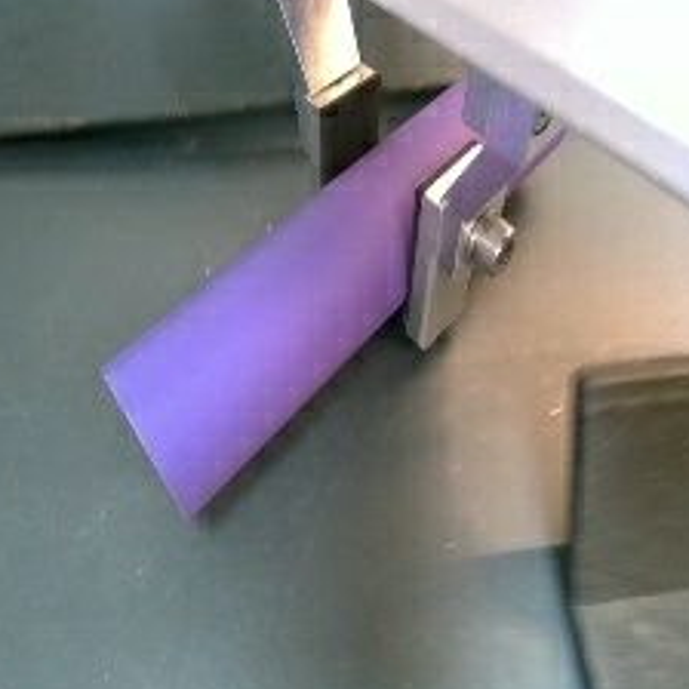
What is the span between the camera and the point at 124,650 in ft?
0.368

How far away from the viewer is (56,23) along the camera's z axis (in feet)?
0.611

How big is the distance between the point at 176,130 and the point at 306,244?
0.336 ft

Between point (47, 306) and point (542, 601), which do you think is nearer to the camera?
point (542, 601)

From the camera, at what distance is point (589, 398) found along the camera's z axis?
0.323 ft

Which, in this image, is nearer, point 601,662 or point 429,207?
point 601,662

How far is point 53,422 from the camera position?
141mm

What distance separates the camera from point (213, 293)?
0.123 meters

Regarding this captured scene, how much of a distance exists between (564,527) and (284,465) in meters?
0.075

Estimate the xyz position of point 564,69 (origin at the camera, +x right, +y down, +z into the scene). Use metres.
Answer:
(0.029, -0.027, 0.063)

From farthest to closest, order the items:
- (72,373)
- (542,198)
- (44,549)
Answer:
(542,198) > (72,373) > (44,549)

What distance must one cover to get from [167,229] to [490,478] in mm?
128

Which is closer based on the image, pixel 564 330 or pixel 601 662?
pixel 601 662

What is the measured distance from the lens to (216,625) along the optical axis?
11.4 cm

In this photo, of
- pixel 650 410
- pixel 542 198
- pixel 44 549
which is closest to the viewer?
pixel 650 410

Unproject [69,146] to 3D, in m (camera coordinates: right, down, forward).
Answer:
(-0.113, -0.061, 0.200)

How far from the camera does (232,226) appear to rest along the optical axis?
17.6 cm

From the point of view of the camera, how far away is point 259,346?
119mm

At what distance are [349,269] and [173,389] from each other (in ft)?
0.165

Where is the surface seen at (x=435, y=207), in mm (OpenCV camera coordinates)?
(23, -26, 123)

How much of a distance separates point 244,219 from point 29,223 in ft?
0.264

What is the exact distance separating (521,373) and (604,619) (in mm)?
56

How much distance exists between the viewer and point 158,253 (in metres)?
0.171
